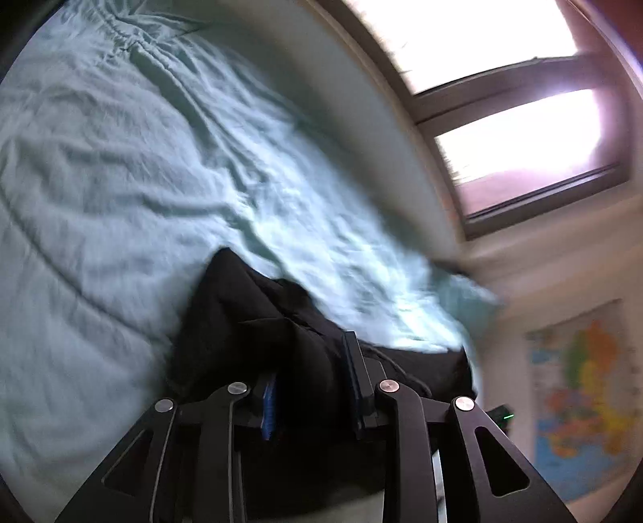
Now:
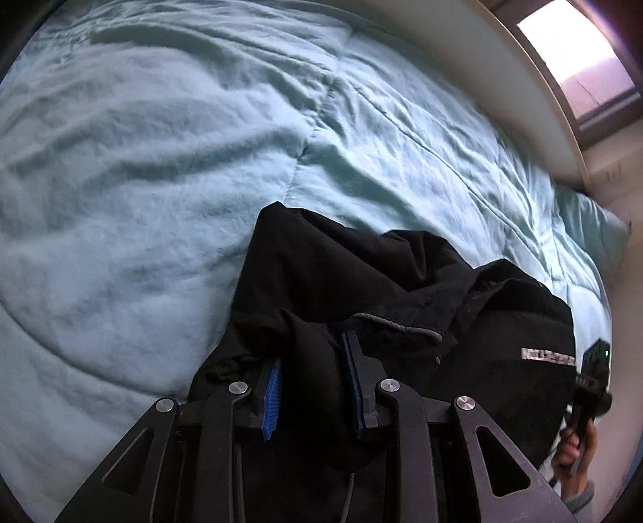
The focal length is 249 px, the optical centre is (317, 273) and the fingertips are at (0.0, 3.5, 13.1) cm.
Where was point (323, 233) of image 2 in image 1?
[248, 275]
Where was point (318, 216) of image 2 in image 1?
[243, 262]
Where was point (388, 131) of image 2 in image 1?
[286, 215]
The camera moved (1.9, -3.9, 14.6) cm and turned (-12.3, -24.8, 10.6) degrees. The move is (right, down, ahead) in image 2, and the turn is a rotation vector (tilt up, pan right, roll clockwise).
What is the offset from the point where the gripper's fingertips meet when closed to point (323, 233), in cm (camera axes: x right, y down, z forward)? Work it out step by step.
Same point in image 1: (248, 275)
Lens distortion: too large to triangulate
Depth by eye ≈ 15.7 cm
Right of the camera = (x - centre x) * depth / focal length = (323 - 317) * 15.7 / 249 = 0.4 cm
Down from the camera = (y - centre y) * depth / focal length = (233 - 273) * 15.7 / 249 = -2.5 cm
Offset = (right, down, depth) - fingertips = (0.4, -2.5, 15.7) - (0.0, 3.5, 13.1) = (0.4, -6.0, 2.6) cm
Between the fingers? no
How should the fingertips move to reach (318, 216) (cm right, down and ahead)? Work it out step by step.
Same point in image 1: (243, 262)
Lens distortion: too large to triangulate
Depth by eye ≈ 15.9 cm
Right of the camera = (x - centre x) * depth / focal length = (318 - 317) * 15.9 / 249 = 0.1 cm
Down from the camera = (y - centre y) * depth / focal length = (216 - 273) * 15.9 / 249 = -3.6 cm
Offset = (right, down, depth) - fingertips = (0.1, -3.6, 15.9) - (0.0, 3.5, 13.1) = (0.1, -7.1, 2.8) cm
Between the fingers? no
